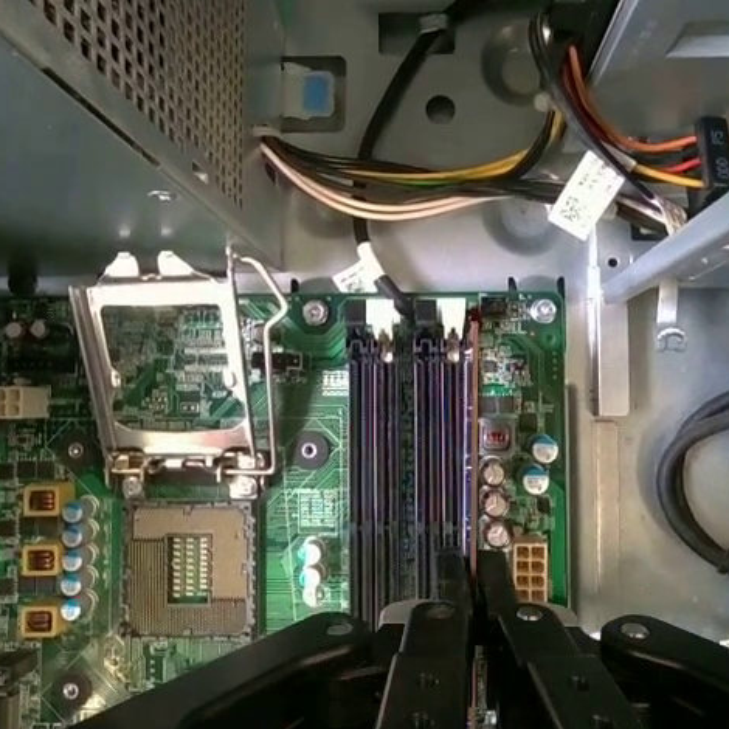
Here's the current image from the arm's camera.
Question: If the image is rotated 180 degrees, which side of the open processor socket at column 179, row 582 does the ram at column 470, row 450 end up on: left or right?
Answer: left

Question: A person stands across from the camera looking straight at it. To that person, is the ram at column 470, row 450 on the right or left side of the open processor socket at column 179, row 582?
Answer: left

